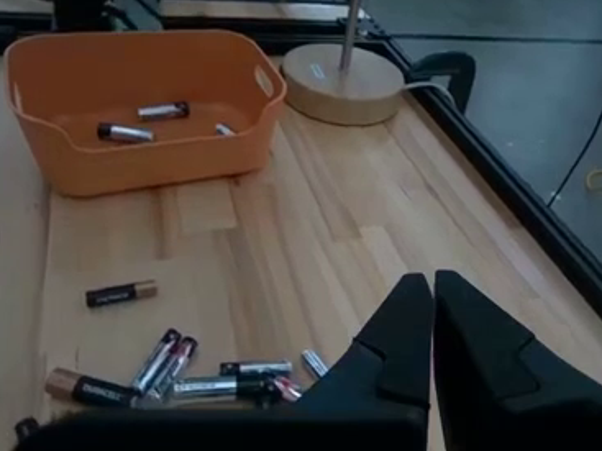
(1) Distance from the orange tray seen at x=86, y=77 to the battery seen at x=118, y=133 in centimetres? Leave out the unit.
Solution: 6.1
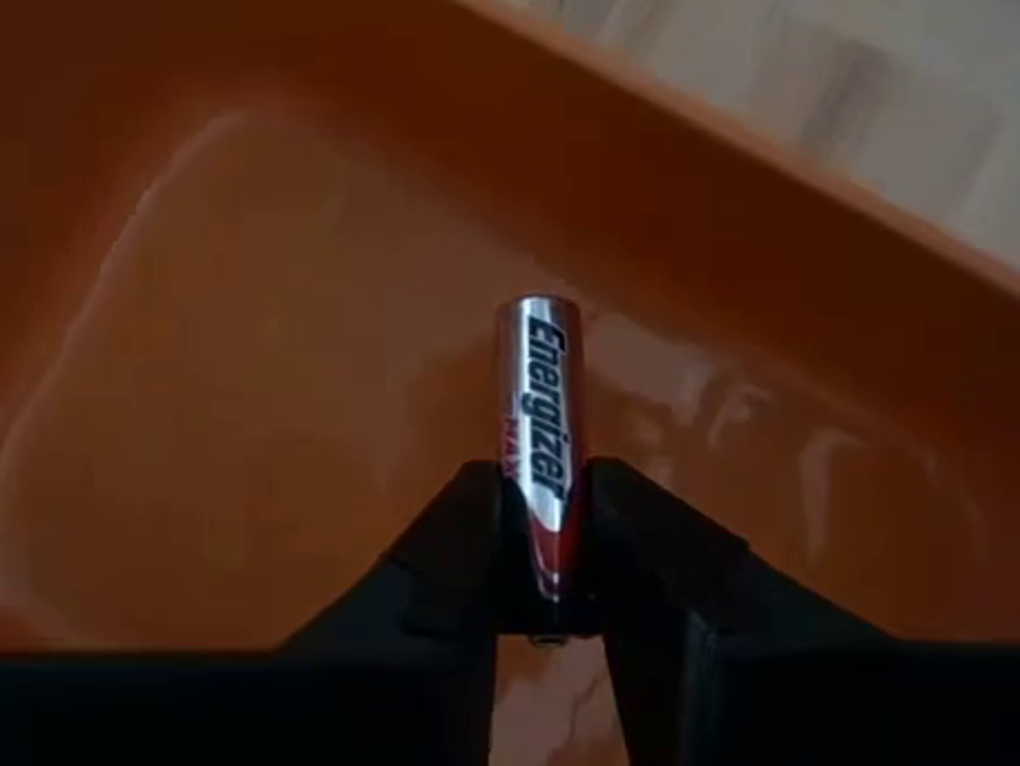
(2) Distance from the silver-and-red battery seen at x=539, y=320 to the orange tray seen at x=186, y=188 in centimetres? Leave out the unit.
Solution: 8.0
